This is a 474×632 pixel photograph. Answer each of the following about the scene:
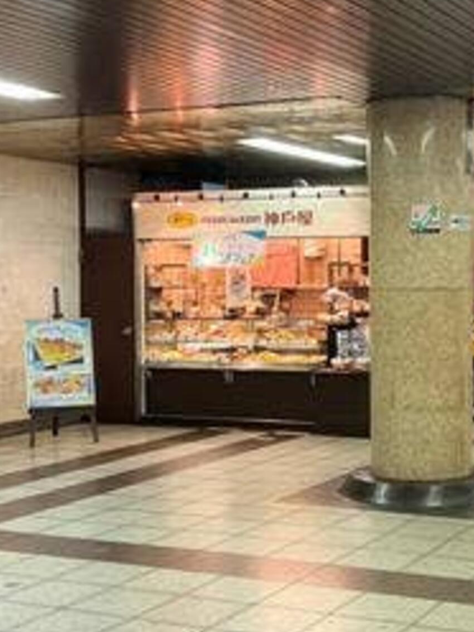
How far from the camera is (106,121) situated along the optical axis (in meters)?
9.69

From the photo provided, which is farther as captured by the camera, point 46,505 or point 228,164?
point 228,164

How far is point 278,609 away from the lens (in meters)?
5.46

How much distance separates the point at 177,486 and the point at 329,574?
3.04 meters

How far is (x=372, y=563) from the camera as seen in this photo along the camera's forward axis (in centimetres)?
633

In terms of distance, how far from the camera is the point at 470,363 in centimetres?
821

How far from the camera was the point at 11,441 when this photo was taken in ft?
39.0

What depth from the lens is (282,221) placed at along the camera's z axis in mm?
12185

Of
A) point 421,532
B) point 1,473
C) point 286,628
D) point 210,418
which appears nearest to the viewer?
point 286,628

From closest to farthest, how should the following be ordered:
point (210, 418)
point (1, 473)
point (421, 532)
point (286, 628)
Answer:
point (286, 628) < point (421, 532) < point (1, 473) < point (210, 418)

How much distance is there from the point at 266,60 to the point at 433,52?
3.47ft

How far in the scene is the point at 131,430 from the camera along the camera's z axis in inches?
494

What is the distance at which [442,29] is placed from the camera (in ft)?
20.3

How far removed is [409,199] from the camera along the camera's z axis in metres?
8.15

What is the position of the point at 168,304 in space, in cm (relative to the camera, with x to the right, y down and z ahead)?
(-77, -13, 1308)

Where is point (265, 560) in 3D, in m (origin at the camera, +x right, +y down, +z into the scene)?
(0.17, 1.39, 6.46)

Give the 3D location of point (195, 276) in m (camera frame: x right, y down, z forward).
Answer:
(-0.46, -0.45, 12.93)

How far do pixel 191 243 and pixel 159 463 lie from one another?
3.35 metres

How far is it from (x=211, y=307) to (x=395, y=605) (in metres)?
7.65

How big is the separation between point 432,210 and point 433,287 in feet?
1.83

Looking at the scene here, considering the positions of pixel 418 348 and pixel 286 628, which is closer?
pixel 286 628

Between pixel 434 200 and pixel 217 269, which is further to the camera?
pixel 217 269

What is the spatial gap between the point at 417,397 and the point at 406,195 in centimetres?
147
